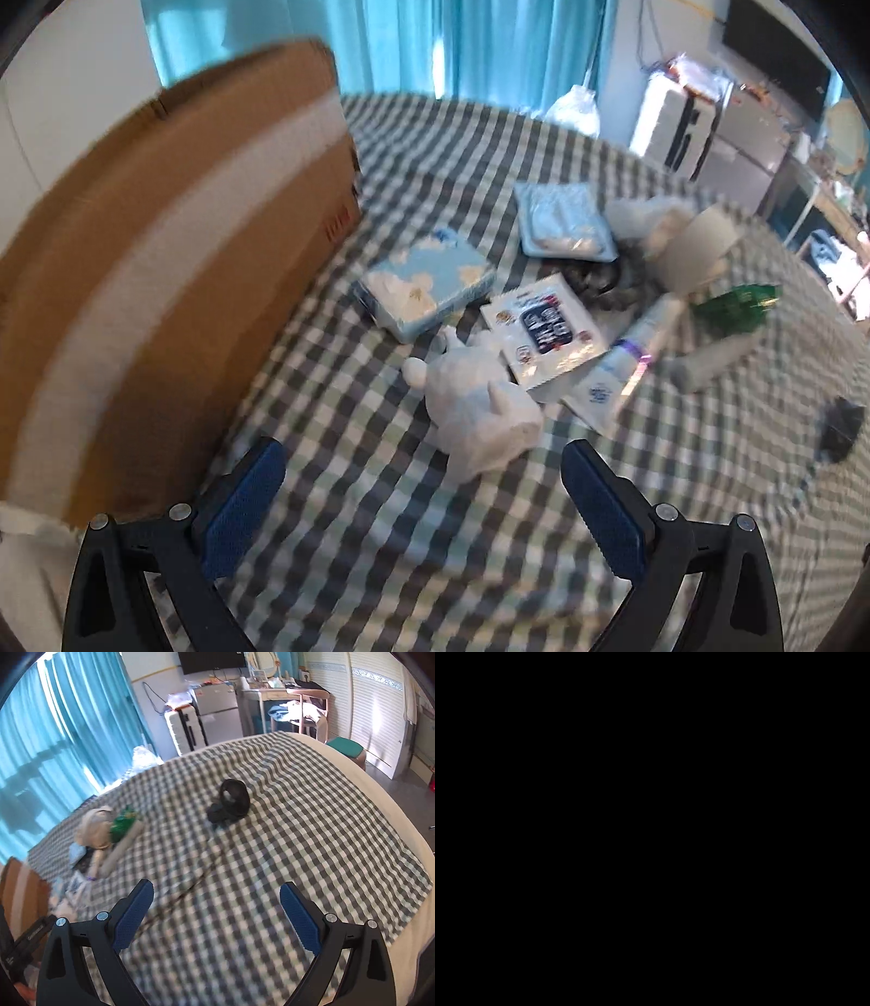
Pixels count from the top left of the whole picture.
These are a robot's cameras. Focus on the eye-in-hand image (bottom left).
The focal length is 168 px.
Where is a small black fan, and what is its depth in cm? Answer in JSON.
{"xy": [231, 802], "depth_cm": 23.7}
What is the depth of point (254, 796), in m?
0.280
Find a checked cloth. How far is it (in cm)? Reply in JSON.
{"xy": [299, 842], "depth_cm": 21.2}
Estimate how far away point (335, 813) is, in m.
0.227
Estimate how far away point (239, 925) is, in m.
0.172
